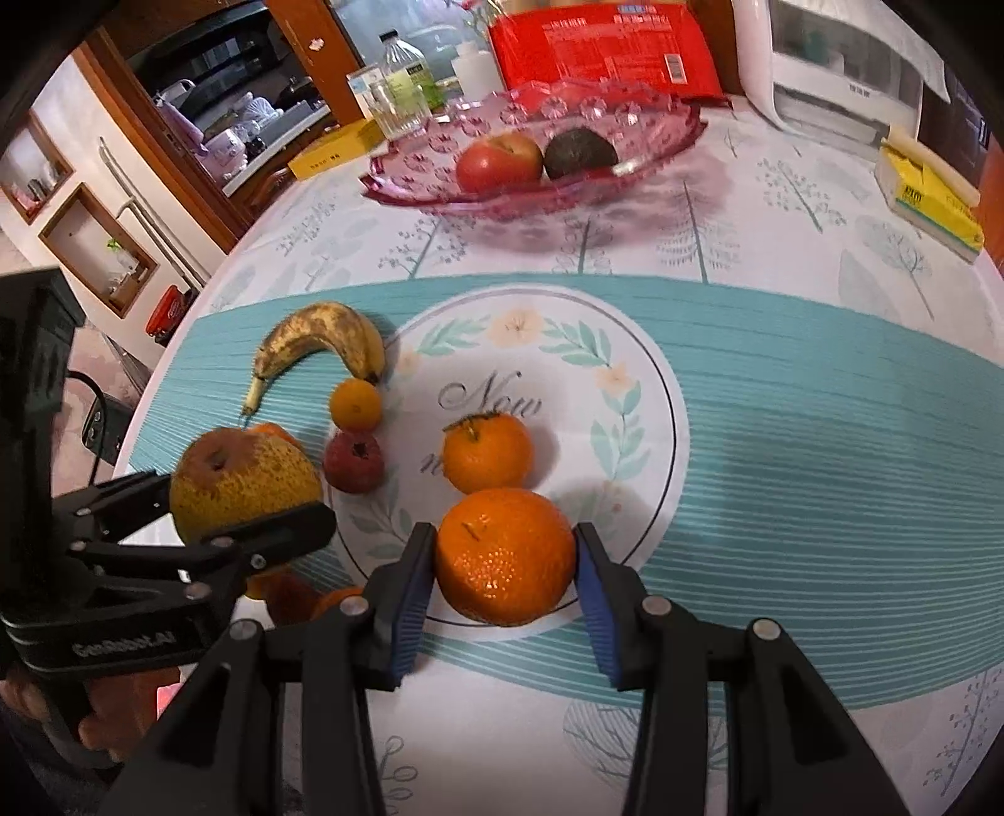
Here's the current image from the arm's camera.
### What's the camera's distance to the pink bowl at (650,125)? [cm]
23.6 cm.

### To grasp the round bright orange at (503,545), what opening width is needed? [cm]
I'd put it at 4.3 cm.

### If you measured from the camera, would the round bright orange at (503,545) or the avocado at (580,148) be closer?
The round bright orange.

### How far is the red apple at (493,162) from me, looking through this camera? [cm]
I'd estimate 22.6 cm.

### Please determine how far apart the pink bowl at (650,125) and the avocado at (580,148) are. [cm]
Straight line: 9.9 cm.

